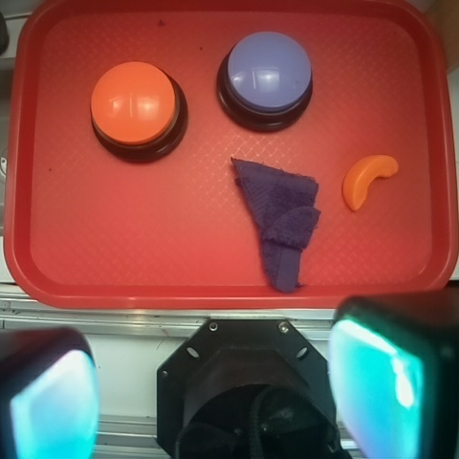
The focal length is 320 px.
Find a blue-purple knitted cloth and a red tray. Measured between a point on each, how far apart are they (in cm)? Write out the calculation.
Blue-purple knitted cloth: pixel (283, 217), depth ≈ 27.7 cm
Red tray: pixel (118, 258), depth ≈ 29.8 cm
Difference in the image plane ≈ 15.7 cm
Depth difference = 29.8 − 27.7 = 2.1 cm
Distance = √(difference in the image plane² + depth difference²) = √(15.7² + 2.1²) = 15.8 cm
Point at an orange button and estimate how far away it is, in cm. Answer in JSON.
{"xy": [135, 108], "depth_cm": 25.9}
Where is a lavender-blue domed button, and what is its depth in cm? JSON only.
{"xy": [268, 79], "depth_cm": 26.4}
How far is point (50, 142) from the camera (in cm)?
30.2
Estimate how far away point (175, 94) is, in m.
0.27
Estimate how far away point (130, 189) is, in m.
0.30
